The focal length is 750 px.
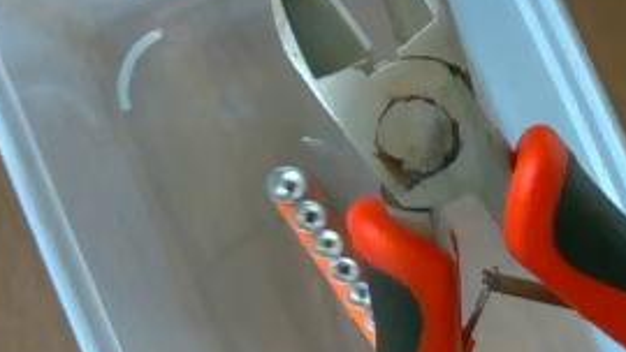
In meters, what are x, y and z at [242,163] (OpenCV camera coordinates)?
(-0.031, -0.006, 0.352)

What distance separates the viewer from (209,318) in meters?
0.346

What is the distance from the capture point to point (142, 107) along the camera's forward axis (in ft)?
1.175

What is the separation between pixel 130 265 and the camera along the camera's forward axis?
351 mm

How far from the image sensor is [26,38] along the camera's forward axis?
1.132ft

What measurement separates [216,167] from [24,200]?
112mm

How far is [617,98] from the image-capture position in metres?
0.344

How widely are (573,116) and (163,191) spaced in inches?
7.37

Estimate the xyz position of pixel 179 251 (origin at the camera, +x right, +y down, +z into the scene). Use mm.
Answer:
(-59, 34, 350)

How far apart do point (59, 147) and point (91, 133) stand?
0.015 meters

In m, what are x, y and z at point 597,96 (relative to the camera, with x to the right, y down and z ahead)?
(0.097, -0.027, 0.248)

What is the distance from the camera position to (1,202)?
0.360 m

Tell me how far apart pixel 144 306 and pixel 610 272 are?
0.958ft

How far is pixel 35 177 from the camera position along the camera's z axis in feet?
0.840

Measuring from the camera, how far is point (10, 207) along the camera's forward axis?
360 millimetres

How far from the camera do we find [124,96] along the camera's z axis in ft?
1.177

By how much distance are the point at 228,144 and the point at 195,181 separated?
2.2cm

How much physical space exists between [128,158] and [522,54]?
183 millimetres

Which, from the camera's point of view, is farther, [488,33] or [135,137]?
[135,137]

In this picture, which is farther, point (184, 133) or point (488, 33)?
point (184, 133)
